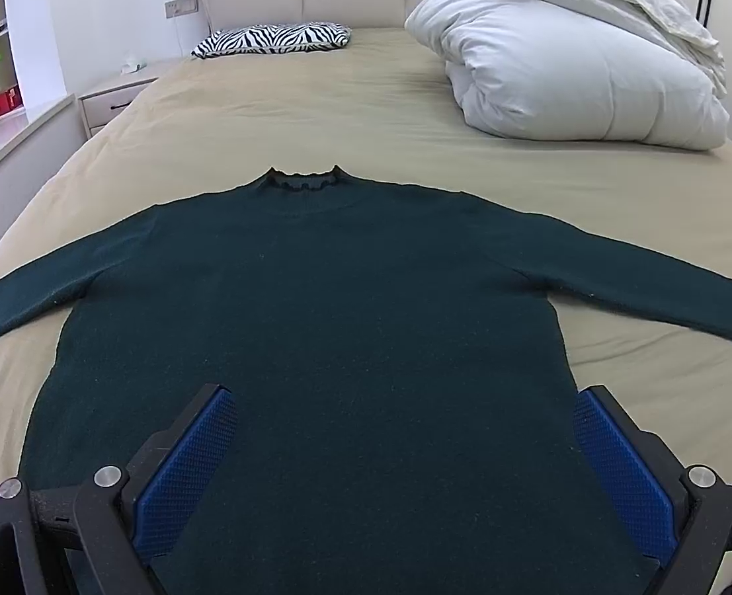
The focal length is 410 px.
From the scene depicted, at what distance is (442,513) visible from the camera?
267 millimetres

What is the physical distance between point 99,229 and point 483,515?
646 millimetres

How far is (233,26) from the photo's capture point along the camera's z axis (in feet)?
5.25

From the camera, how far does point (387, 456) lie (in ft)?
1.00

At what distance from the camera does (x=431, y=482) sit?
11.31 inches

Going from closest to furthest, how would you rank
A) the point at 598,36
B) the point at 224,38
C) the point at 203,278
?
the point at 203,278
the point at 598,36
the point at 224,38

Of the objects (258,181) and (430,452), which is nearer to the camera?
(430,452)

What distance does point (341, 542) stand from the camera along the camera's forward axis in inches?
10.03

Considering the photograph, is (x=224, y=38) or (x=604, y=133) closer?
(x=604, y=133)

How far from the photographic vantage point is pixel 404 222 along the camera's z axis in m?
0.54

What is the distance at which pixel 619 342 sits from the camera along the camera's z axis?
0.39 m

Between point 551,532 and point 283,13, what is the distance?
208.1 centimetres

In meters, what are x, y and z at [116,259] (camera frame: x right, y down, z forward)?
(-0.344, -0.046, 0.483)

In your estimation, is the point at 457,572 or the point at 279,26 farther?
the point at 279,26

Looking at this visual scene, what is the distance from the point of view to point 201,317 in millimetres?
414

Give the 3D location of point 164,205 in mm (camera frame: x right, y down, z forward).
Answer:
(-322, -141, 582)

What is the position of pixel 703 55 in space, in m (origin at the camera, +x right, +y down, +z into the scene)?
(0.833, -0.603, 0.619)

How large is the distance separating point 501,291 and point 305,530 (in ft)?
1.06

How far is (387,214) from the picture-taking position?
0.55 metres

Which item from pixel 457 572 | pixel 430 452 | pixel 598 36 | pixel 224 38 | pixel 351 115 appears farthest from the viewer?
pixel 224 38

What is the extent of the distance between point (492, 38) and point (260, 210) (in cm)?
57.0

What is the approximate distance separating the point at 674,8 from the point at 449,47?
590 mm

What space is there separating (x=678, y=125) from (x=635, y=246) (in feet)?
1.70
